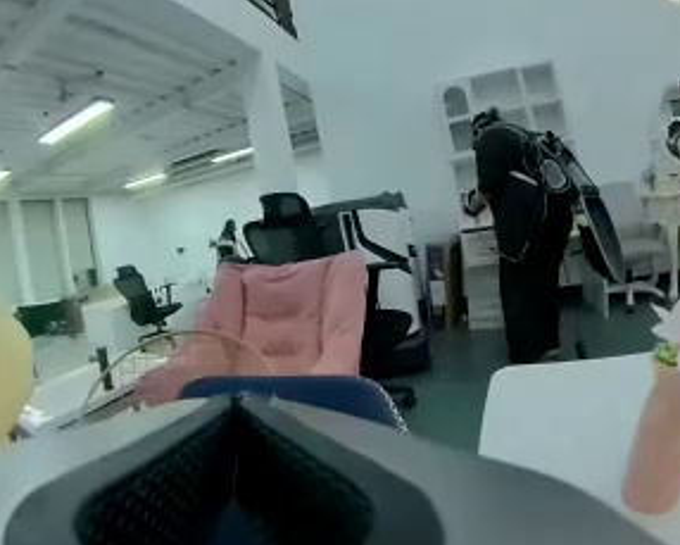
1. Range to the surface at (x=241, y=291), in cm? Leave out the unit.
146.3
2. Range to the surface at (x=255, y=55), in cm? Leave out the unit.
240.4
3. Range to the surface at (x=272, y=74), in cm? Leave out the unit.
253.1
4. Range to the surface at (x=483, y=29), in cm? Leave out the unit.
262.3
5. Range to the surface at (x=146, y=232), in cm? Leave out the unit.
541.2
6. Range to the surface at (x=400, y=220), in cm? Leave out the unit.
217.1
